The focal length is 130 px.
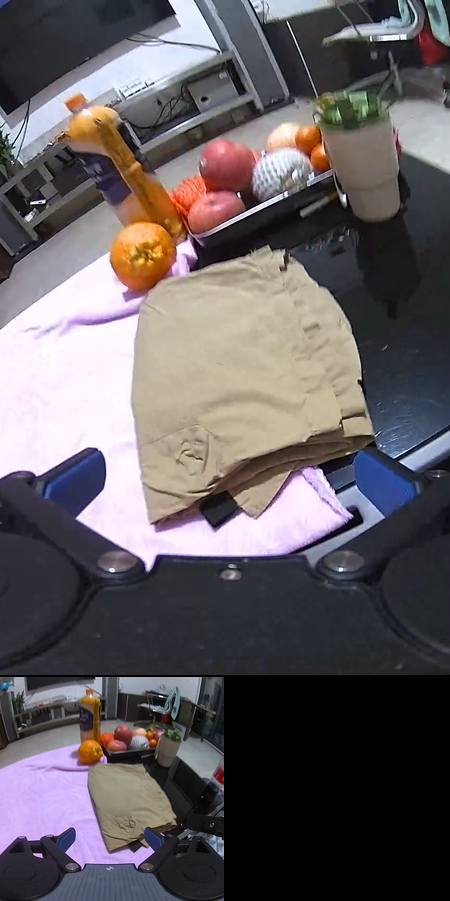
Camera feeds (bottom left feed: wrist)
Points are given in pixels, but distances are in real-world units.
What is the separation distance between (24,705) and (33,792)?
2.317 m

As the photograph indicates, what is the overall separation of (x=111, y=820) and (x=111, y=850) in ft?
0.232

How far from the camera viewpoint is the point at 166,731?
0.399 meters

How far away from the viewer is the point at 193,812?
1.142ft

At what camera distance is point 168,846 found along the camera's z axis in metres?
0.077

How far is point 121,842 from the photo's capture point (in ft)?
0.859

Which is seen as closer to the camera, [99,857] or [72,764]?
[99,857]

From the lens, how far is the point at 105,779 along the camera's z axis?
0.367 metres

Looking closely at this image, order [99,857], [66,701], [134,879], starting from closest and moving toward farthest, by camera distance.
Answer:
1. [134,879]
2. [99,857]
3. [66,701]

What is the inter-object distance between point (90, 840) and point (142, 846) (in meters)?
0.126

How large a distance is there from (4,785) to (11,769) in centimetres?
10.7

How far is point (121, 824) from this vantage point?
0.289 metres

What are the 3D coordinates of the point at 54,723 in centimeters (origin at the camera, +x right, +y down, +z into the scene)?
(-111.7, -129.3, 205.8)

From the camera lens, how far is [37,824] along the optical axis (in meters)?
0.295

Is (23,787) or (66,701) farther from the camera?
(66,701)

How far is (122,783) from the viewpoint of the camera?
1.201 feet

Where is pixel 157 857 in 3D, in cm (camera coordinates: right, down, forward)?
(2.7, 4.1, 6.5)

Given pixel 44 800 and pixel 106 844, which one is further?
pixel 44 800

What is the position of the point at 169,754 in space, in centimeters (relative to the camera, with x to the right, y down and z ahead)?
(21.2, -13.2, 42.5)

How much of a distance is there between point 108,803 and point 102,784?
0.064 meters

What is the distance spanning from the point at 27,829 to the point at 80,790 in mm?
207

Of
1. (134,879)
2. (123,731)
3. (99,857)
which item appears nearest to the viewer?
(134,879)

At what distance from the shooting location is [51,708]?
1.827 m
